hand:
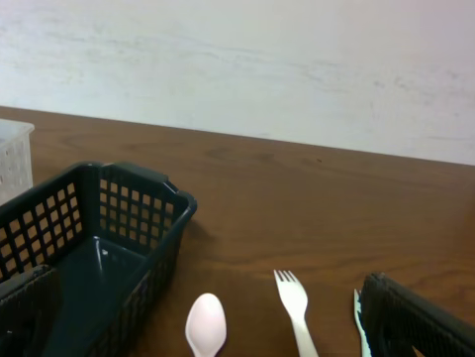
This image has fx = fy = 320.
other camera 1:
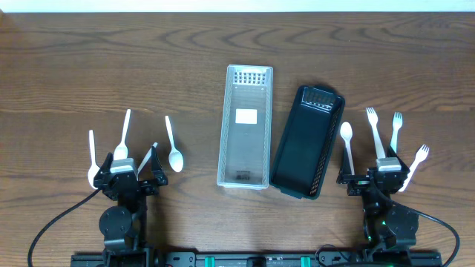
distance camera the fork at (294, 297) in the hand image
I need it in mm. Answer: ~308 millimetres
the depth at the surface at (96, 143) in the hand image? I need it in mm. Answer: ~506 millimetres
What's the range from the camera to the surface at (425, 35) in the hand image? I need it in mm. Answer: ~525 millimetres
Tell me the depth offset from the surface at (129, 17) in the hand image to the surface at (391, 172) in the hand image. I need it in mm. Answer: ~81 millimetres
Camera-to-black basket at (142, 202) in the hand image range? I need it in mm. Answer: ~295 millimetres
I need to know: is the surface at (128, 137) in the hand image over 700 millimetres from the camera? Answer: No
